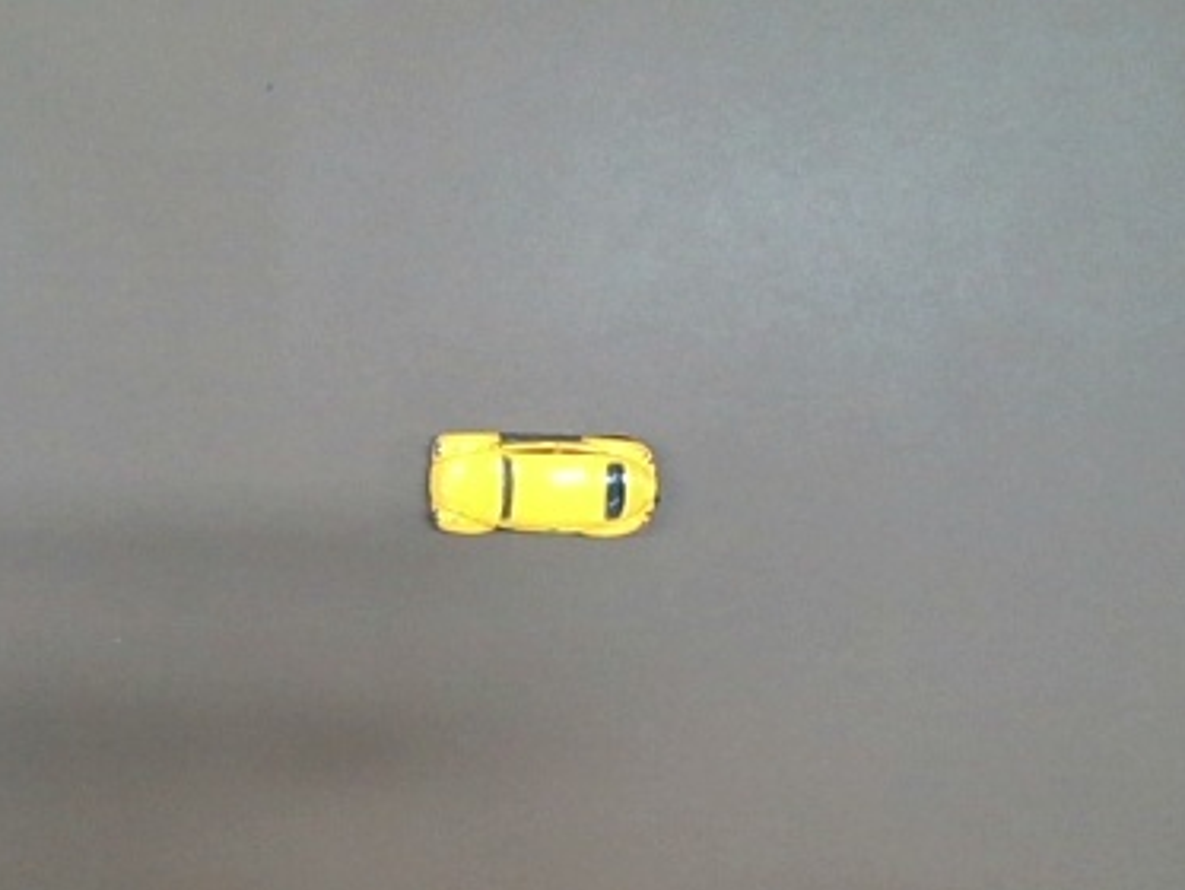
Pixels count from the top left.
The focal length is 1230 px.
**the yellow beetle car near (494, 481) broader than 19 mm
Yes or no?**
yes

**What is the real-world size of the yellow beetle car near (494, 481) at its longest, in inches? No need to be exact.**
about 4 in

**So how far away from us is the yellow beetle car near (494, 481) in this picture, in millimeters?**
about 551 mm

